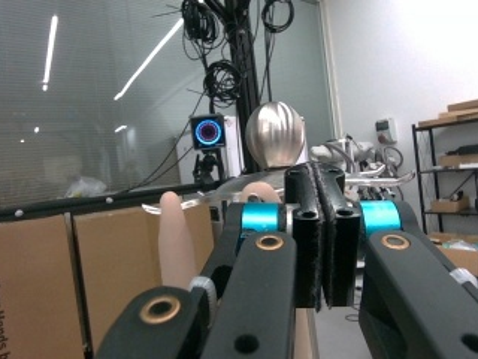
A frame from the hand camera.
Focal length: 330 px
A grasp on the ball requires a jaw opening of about 3.1 centimetres.
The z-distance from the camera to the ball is 16.6 centimetres.
